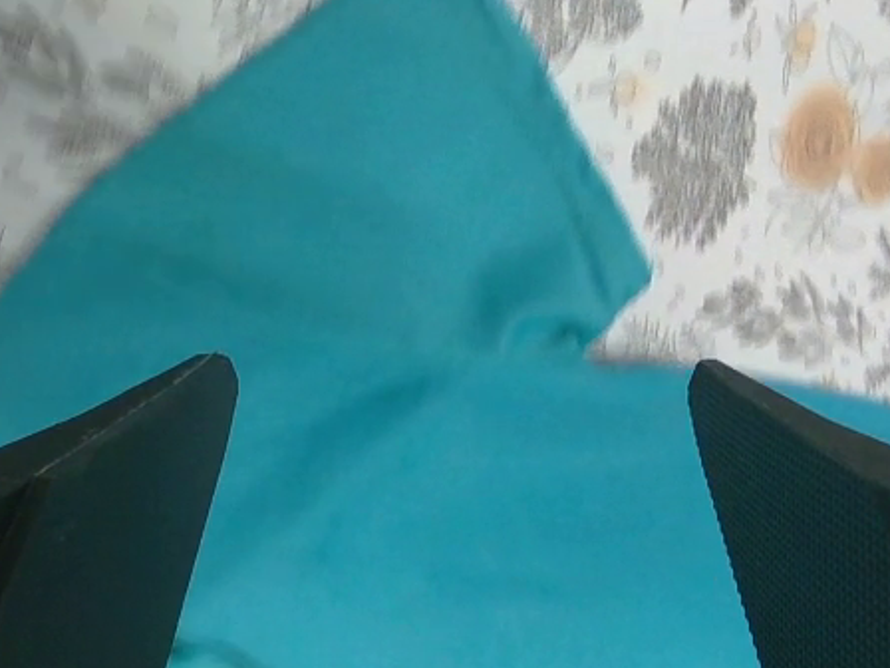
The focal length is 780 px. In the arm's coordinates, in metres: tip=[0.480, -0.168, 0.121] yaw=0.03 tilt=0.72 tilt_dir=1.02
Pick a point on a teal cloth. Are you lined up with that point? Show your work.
Teal cloth: pixel (463, 553)
Where the gripper would land if lowered straight down: (313, 253)
Gap right in the picture ≈ 0.052 m
Gap up in the picture ≈ -0.123 m
Picture right, in the arm's axes = (cos(yaw), sin(yaw)) = (cos(0.03), sin(0.03)) = (1.000, 0.030)
Picture up, in the arm's axes = (-sin(yaw), cos(yaw)) = (-0.030, 1.000)
Move = gap right × picture right + gap up × picture up = 0.052 × (1.000, 0.030) + (-0.123) × (-0.030, 1.000) = (0.056, -0.121) m
Goal = tip + move = (0.480, -0.168) + (0.056, -0.121) = (0.536, -0.289) m
Length of the move = √(0.056² + (-0.121)²) = 0.133 m
Lined up (within 0.02 m)? 0.133 ≥ 0.02, so no
